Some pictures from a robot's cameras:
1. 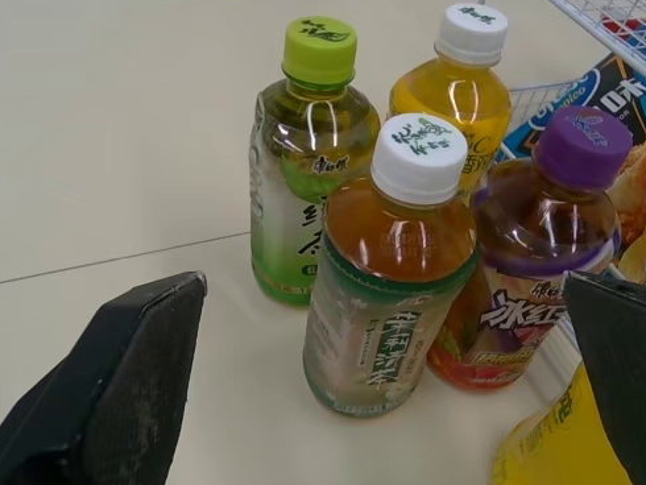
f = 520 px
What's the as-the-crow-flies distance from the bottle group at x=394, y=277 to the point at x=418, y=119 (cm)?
Looks like 5.4cm.
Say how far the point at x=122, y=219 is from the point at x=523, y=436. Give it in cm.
I'd say 26.2cm.
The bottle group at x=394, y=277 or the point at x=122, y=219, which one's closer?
The bottle group at x=394, y=277 is closer.
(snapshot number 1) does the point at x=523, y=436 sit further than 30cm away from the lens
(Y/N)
N
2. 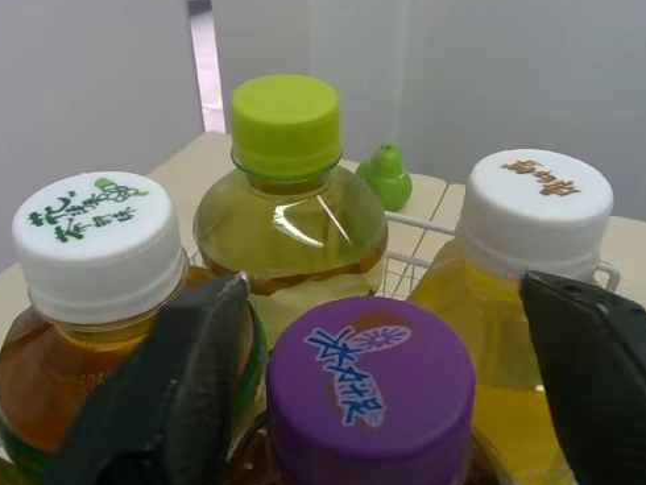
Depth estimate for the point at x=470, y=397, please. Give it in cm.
7.5cm or so.
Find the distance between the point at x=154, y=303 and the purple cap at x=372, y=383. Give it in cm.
My estimate is 5.2cm.
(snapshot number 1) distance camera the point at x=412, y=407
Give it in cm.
Its depth is about 26.0cm.
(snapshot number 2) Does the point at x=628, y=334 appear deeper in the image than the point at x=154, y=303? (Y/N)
N
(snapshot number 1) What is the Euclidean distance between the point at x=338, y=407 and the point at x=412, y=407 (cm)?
My estimate is 4.0cm.
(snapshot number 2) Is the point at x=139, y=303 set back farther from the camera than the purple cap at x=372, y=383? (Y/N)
Y
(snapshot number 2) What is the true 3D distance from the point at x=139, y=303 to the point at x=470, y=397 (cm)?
Roughly 6.6cm in a straight line.
